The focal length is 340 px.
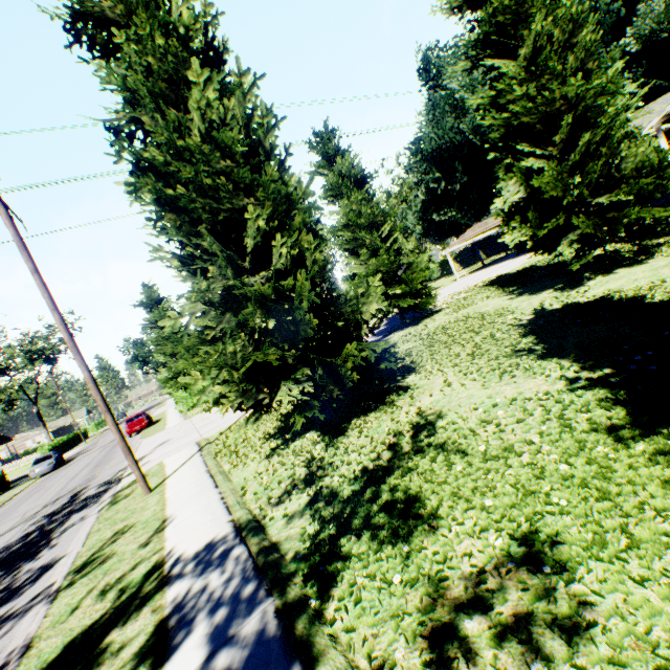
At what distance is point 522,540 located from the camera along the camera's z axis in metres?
3.09

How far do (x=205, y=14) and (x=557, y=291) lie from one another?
13.0m

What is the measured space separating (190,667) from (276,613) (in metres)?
0.93

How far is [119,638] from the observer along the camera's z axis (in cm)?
416

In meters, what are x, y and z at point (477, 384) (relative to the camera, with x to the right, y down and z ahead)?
(3.05, 1.06, 7.14)

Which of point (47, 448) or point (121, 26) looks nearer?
point (121, 26)

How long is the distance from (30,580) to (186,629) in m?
6.77

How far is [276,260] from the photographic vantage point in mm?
7234

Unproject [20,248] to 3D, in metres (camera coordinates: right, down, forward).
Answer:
(-8.52, -2.34, 9.08)

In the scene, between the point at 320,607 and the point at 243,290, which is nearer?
the point at 320,607

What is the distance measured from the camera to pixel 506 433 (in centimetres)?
494

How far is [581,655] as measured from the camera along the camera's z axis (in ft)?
7.14

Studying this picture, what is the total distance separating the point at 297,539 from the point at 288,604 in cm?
111

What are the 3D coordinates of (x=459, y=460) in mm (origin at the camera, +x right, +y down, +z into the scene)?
(1742, 1756, 4703)

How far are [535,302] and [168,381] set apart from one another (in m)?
29.9

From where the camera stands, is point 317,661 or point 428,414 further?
point 428,414

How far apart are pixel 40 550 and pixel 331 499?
9.91 metres

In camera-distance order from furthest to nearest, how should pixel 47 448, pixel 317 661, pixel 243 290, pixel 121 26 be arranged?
1. pixel 47 448
2. pixel 121 26
3. pixel 243 290
4. pixel 317 661

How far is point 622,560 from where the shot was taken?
2.60 m

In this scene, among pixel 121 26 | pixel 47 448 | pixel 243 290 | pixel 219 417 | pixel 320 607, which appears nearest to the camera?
pixel 320 607

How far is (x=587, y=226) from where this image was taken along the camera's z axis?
9.94 meters

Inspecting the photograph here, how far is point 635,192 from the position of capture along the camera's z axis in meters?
9.87

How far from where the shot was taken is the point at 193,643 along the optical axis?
11.7ft
